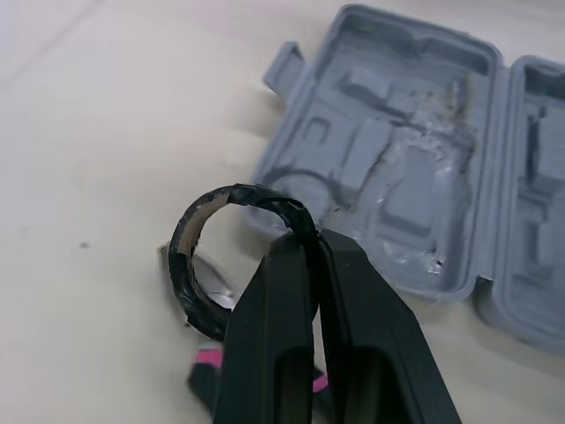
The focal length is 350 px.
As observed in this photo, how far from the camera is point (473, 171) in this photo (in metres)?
0.20

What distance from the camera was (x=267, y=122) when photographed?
21.9 centimetres

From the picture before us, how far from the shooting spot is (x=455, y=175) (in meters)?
0.20

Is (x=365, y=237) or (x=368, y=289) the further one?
(x=365, y=237)

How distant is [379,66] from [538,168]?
118 millimetres

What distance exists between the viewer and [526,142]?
20.4cm

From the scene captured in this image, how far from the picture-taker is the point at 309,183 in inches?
7.40

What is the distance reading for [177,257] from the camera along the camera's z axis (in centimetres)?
8.8

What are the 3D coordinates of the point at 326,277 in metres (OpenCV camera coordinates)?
(0.010, 0.014, 0.075)

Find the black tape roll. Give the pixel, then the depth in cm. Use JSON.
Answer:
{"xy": [251, 193], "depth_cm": 8.9}

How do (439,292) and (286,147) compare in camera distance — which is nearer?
(439,292)

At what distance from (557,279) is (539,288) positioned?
0.037 ft

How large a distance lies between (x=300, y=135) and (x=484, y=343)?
139 millimetres

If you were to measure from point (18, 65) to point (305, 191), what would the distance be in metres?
0.23

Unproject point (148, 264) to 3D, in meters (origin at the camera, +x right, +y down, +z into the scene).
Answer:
(-0.066, 0.025, 0.172)

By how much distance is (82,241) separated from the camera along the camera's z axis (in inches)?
7.00

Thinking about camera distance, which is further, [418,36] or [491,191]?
[418,36]

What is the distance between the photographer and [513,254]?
0.17m
